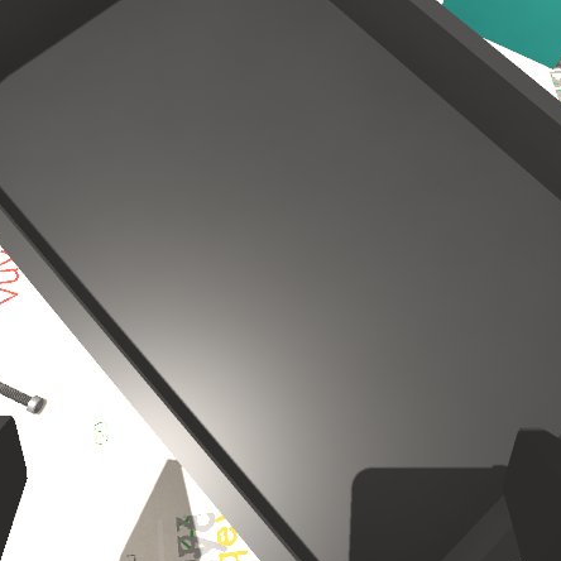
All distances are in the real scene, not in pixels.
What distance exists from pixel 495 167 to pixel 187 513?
177 millimetres

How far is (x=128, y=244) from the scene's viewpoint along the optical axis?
9.45 inches

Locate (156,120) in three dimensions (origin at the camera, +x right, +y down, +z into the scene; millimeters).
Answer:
(-51, -66, 258)

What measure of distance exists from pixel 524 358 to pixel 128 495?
0.489 feet

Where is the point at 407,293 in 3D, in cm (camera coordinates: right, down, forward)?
(4.8, 0.5, 23.4)

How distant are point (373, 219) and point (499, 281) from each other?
5.3cm

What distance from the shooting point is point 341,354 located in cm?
22.6

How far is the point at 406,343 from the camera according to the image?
0.748ft

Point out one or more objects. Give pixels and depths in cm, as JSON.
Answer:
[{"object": "bolt", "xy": [6, 391], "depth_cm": 21.9}, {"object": "tray", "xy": [301, 243], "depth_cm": 24.1}]

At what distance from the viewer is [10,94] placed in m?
0.262

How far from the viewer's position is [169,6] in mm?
278

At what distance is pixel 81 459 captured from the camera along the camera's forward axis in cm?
21.6

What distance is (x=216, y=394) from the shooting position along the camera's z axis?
0.726 feet

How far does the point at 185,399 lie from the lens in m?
0.220
